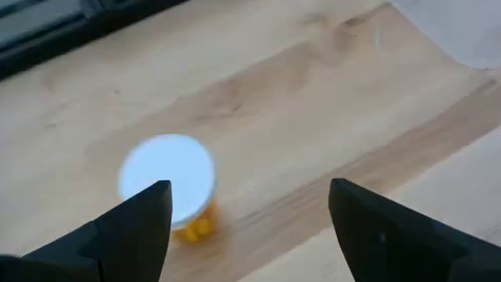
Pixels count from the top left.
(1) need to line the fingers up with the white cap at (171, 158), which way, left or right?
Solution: Confirmed: left.
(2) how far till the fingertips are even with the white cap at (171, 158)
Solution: 1.4 inches or so.
